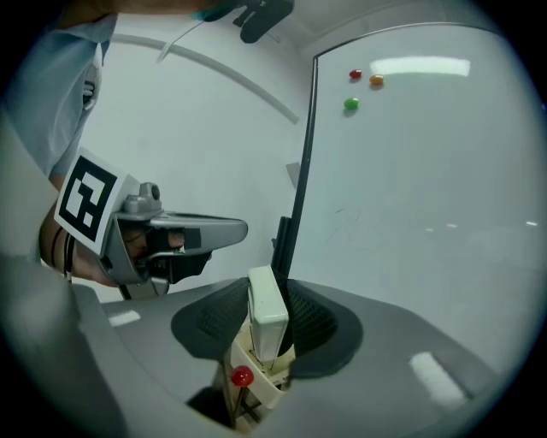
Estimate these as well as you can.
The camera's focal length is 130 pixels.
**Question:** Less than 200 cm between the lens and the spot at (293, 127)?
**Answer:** yes

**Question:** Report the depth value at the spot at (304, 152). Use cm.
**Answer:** 23.9 cm

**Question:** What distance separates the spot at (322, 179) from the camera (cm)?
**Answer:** 20.5 cm

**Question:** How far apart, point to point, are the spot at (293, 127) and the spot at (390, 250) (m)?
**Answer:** 1.317 m

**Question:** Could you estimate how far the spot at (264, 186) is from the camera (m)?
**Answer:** 0.942 m

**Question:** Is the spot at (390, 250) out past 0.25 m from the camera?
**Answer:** no

